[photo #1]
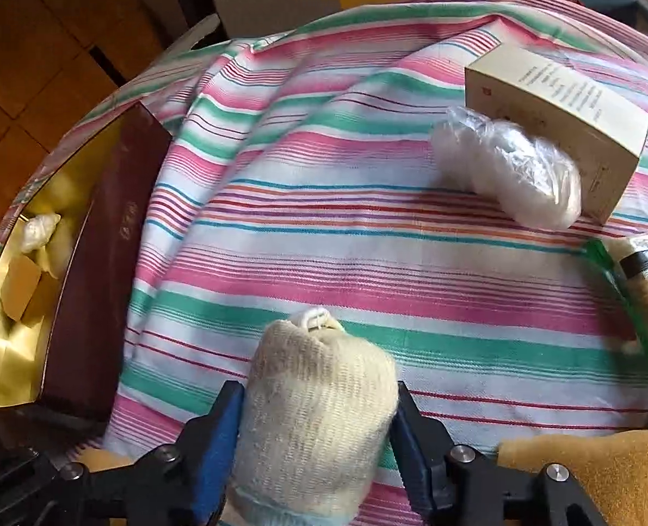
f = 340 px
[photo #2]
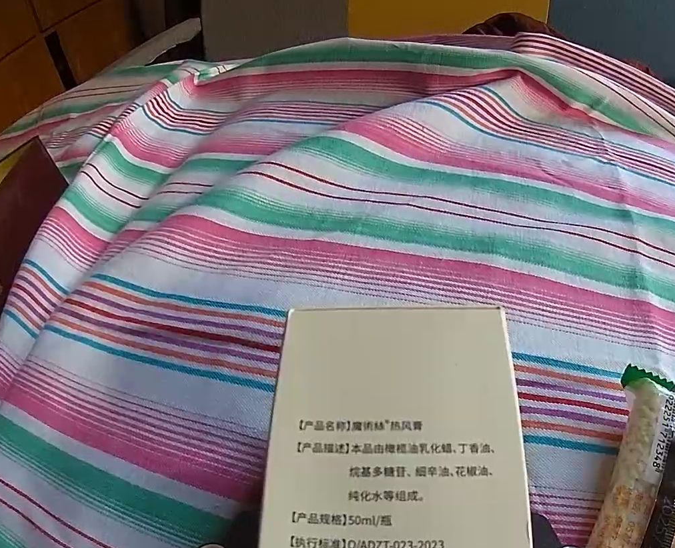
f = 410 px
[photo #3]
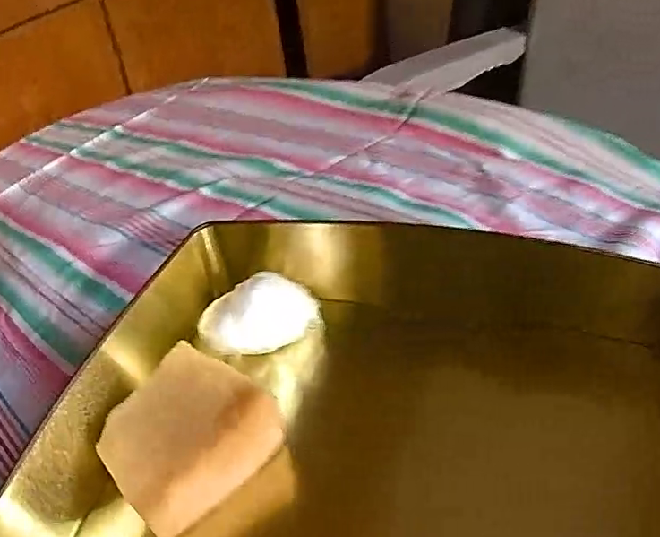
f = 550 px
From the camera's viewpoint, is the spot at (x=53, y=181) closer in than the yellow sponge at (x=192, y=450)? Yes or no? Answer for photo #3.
No
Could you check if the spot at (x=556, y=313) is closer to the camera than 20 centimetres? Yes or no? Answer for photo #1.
Yes
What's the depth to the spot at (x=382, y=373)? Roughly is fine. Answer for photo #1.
The spot at (x=382, y=373) sits about 9 centimetres away.
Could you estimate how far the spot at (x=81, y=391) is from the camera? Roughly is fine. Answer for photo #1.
14 centimetres from the camera.
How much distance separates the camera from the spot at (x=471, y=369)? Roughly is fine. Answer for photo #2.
8 centimetres.
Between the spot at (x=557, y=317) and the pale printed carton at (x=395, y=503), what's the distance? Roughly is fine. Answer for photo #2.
roughly 11 centimetres
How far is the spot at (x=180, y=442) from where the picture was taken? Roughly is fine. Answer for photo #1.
I'd say 7 centimetres.
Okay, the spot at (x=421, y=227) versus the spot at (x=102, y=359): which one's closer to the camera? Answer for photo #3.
Should be the spot at (x=102, y=359).
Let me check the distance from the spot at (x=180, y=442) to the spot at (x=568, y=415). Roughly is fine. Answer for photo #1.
Approximately 14 centimetres.
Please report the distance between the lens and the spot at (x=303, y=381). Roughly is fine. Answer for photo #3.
Depth: 26 centimetres.
